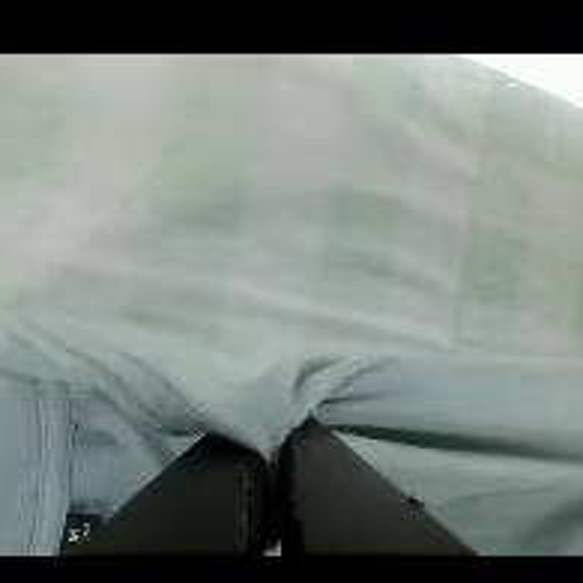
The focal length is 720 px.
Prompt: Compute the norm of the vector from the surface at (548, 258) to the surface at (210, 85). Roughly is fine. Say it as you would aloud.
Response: Twenty centimetres

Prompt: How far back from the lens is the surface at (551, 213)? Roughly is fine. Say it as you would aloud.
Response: Thirty-eight centimetres

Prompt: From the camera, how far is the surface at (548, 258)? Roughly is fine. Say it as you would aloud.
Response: Thirty-eight centimetres

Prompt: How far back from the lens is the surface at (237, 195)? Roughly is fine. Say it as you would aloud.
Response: Thirty-one centimetres

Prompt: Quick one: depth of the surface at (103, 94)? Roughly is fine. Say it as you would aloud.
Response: Twenty-nine centimetres

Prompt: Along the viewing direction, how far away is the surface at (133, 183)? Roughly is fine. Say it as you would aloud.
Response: Twenty-nine centimetres

